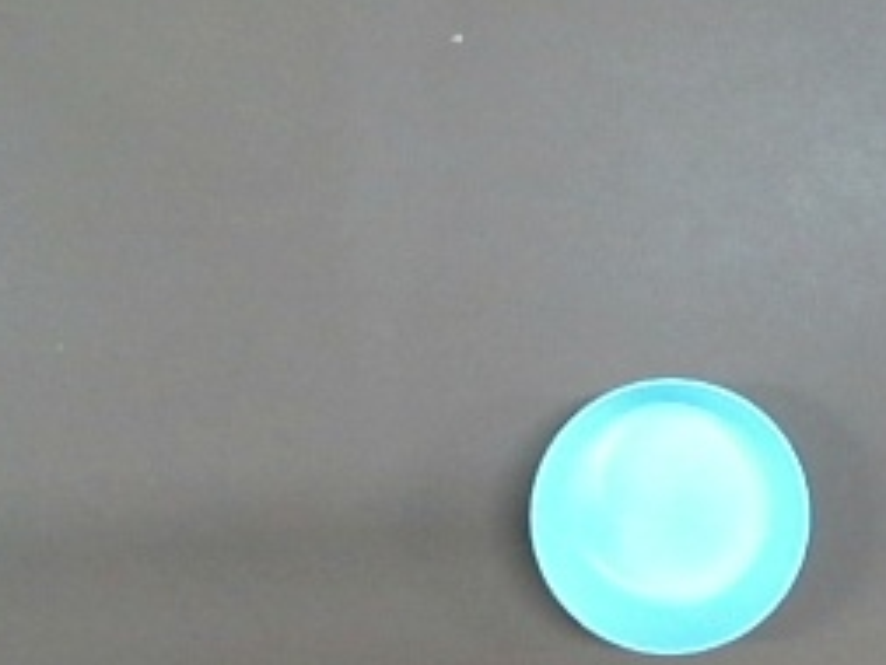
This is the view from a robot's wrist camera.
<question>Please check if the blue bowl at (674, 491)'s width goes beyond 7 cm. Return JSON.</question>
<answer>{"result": true}</answer>
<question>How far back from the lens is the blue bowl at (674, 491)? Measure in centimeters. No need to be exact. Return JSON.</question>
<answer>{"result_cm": 62}</answer>
